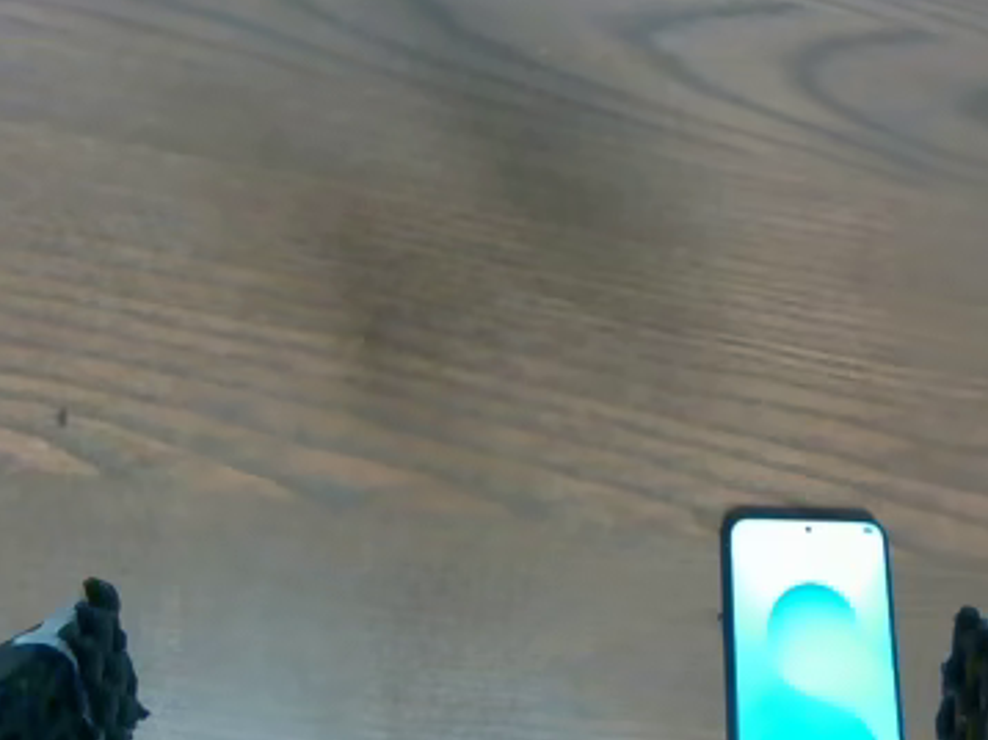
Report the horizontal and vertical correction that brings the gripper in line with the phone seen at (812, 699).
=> right: 0.110 metres, down: 0.220 metres
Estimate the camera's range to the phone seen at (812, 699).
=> roughly 0.371 metres
